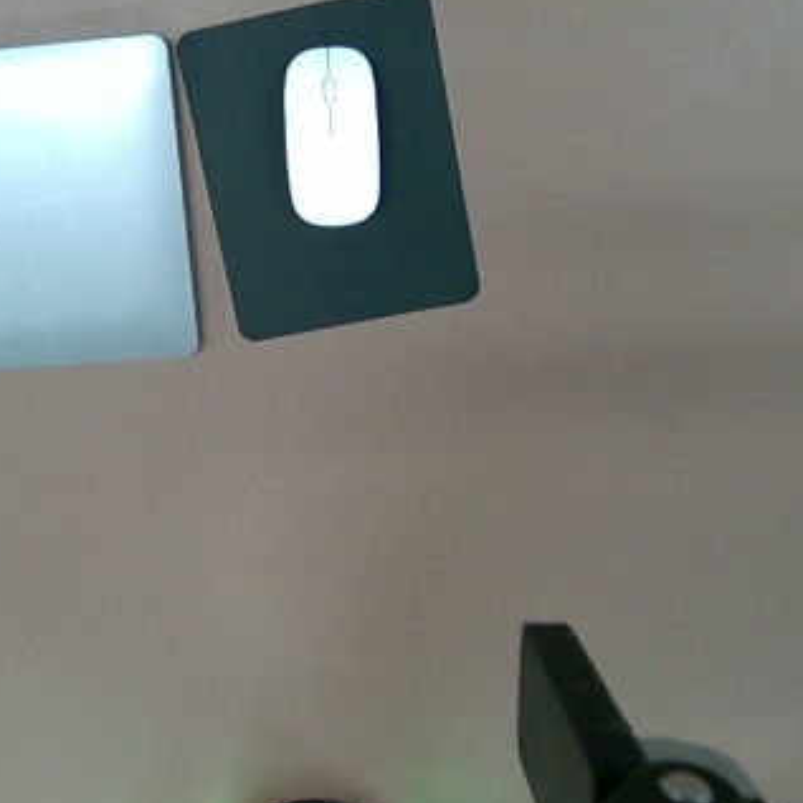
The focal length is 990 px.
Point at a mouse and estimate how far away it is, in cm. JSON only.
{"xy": [335, 140], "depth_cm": 62.3}
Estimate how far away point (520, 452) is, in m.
0.677
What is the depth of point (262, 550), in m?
0.703
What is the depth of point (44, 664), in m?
0.732
